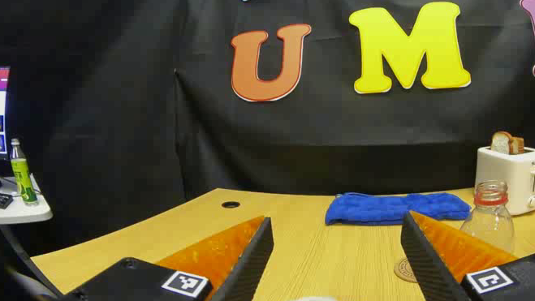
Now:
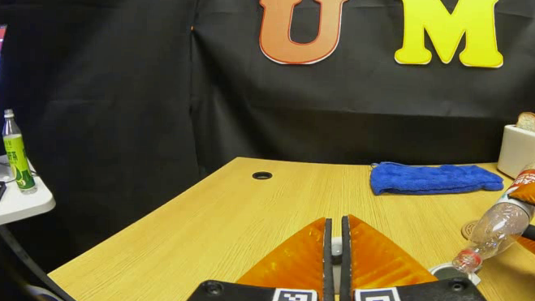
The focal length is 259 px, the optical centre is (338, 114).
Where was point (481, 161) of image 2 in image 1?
[454, 188]
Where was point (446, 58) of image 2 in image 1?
[407, 83]
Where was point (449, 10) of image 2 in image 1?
[406, 31]
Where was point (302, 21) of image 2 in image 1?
[267, 59]
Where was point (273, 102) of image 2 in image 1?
[246, 137]
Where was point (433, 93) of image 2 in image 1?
[397, 121]
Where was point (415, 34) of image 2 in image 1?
[373, 61]
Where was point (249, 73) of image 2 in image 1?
[223, 111]
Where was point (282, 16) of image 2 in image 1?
[250, 55]
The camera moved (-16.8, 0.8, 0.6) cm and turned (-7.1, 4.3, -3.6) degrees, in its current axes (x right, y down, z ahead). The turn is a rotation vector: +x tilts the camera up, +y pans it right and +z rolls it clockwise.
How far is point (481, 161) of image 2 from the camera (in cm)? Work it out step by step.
Same point in image 1: (454, 188)
Lens distortion: too large to triangulate
Estimated depth: about 73.5 cm
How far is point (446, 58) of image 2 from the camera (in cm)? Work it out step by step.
Same point in image 1: (407, 83)
Lens distortion: too large to triangulate
Estimated depth: about 70.7 cm
